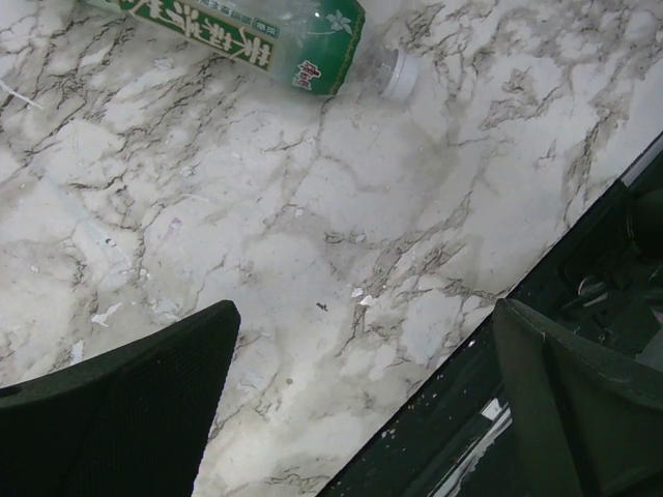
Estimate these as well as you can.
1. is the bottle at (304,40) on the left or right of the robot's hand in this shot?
left
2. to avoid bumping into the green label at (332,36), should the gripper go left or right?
right
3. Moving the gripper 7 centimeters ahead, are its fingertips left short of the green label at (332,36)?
Yes.
